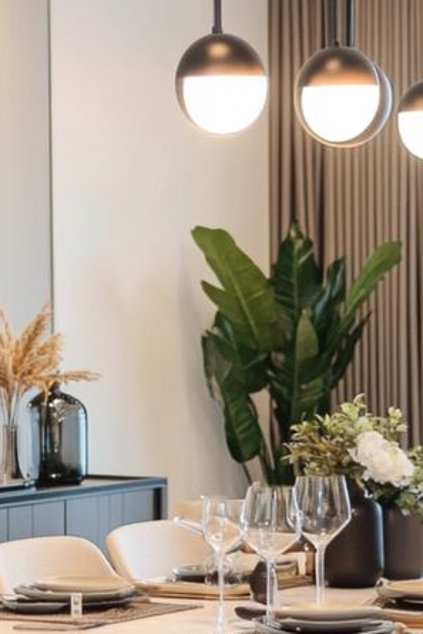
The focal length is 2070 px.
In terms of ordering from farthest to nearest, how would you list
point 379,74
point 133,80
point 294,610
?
point 133,80
point 379,74
point 294,610

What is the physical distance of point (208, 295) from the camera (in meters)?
7.12

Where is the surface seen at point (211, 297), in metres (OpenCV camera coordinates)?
(0.00, -0.07, 7.15)

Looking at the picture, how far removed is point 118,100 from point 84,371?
1.01 m

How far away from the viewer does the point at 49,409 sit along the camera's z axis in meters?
5.95

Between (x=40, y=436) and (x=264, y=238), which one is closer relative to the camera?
(x=40, y=436)

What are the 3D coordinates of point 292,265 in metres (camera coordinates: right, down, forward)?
(0.28, -0.18, 7.23)

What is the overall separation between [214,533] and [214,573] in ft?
1.71

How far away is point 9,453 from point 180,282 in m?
1.58

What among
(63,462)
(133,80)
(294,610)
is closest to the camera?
(294,610)

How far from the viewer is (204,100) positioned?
411 cm

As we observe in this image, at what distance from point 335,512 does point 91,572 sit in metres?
1.01

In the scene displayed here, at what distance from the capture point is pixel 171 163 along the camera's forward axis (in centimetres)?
728

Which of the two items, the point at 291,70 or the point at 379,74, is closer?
the point at 379,74

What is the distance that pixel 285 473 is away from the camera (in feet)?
24.1

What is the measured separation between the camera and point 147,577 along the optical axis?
4.98m

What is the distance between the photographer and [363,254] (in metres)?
7.81

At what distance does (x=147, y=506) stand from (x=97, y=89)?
4.86 feet

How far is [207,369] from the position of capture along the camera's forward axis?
7310 millimetres

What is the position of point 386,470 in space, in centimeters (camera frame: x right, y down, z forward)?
(34, 30, 402)

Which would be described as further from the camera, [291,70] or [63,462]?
[291,70]

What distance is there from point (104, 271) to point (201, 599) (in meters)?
2.94

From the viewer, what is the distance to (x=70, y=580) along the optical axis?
156 inches
